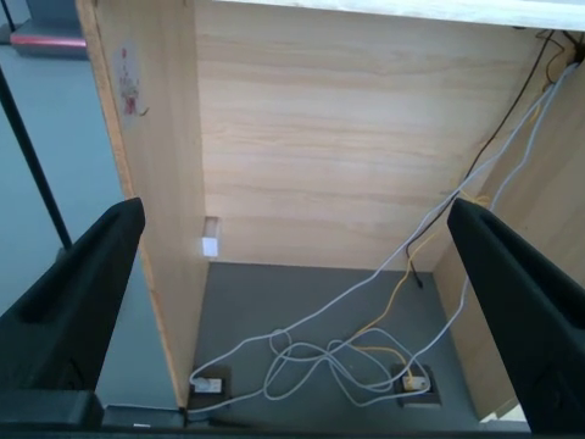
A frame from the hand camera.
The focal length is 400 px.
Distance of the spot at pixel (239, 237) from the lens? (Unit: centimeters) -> 118.6 cm.
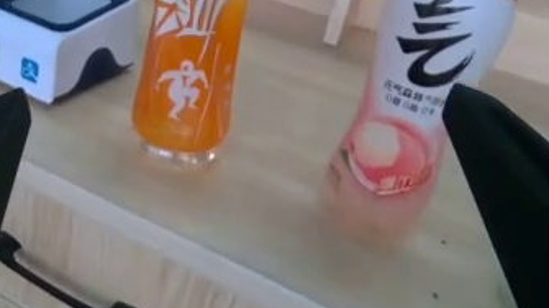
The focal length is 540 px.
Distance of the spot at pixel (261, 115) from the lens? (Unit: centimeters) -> 47.2 cm.
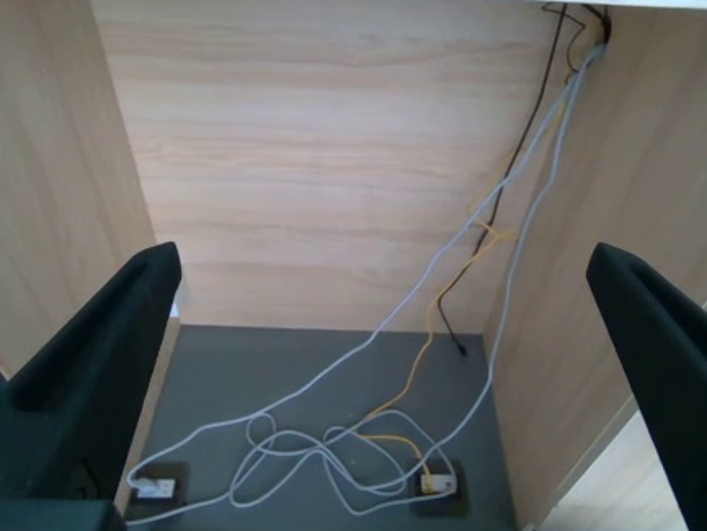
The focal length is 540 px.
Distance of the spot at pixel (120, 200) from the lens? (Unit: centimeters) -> 91.7 cm.
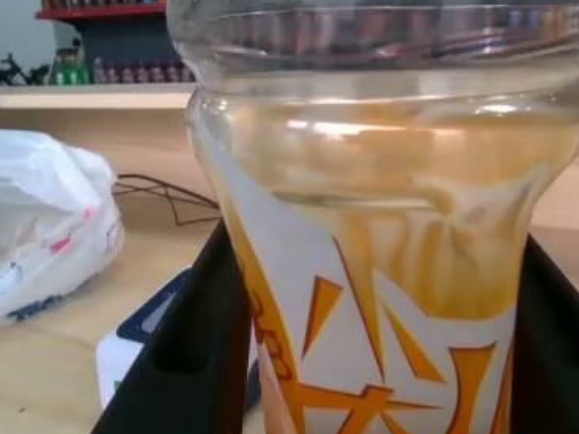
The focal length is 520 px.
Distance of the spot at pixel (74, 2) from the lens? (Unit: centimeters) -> 239.1 cm.
